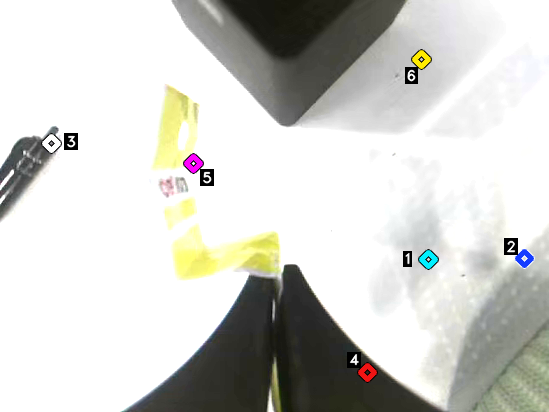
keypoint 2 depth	19.6 cm.
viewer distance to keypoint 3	20.3 cm.
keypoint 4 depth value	6.9 cm.
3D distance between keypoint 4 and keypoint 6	16.7 cm.
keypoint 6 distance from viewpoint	19.9 cm.
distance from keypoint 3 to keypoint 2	22.9 cm.
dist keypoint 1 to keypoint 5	12.1 cm.
